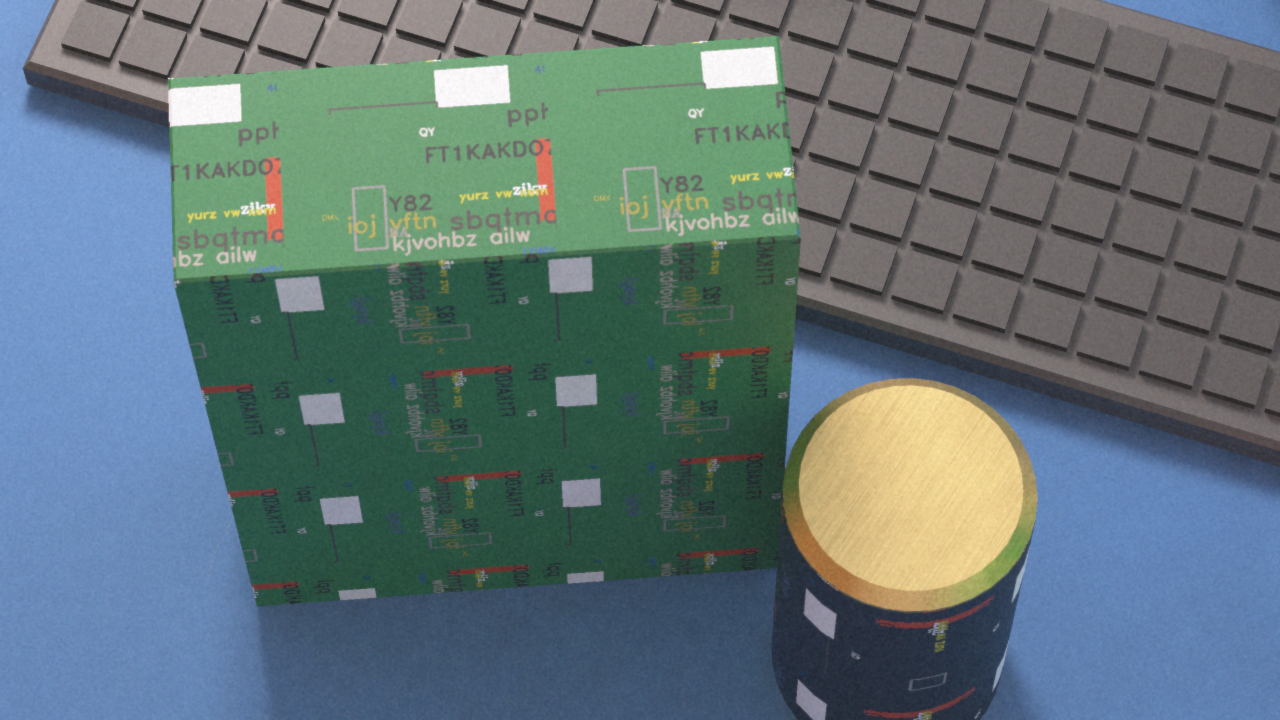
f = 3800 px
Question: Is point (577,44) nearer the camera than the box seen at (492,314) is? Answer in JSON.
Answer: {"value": false}

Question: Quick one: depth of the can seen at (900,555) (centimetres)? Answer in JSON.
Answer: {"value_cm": 97.4}

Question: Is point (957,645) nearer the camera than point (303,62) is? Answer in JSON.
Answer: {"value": true}

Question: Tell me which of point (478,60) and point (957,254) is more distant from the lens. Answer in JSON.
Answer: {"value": "point (957,254)"}

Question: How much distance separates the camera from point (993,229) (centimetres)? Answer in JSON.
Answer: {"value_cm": 113.4}

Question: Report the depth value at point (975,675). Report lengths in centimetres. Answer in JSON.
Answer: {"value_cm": 103.3}

